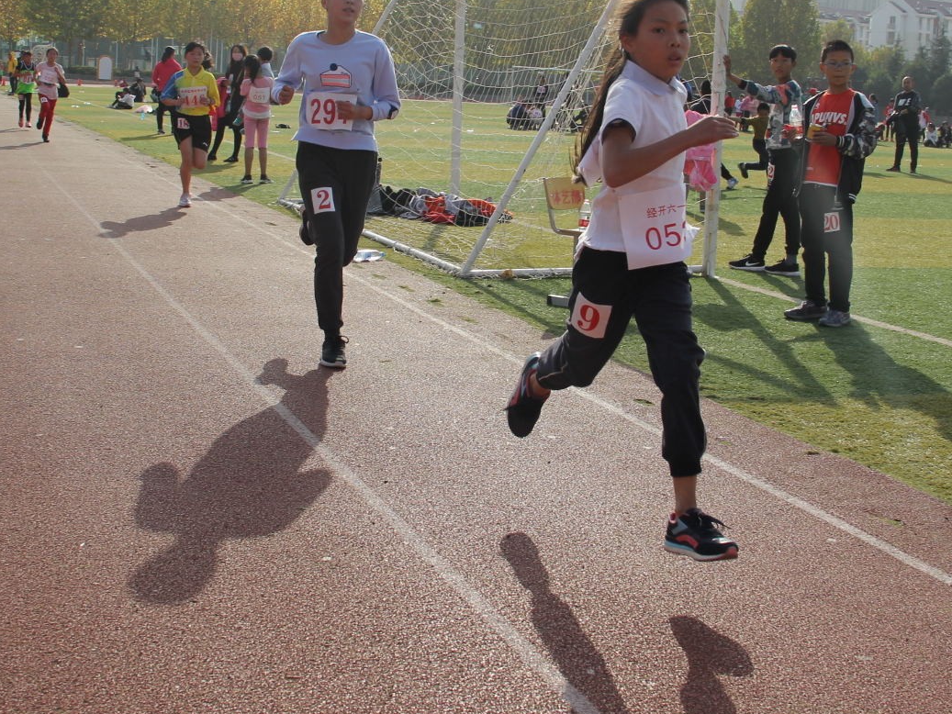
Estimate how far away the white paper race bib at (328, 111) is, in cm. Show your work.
Endpoints: (306, 97), (357, 97)
Real size ≈ 29.3 cm
Size in pixels = 357 - 306 = 51 px
Focal length ≈ 1240 px
Depth = focal length · real size / size in pixels = 1240 · 29.3 / 51 = 712.4 cm
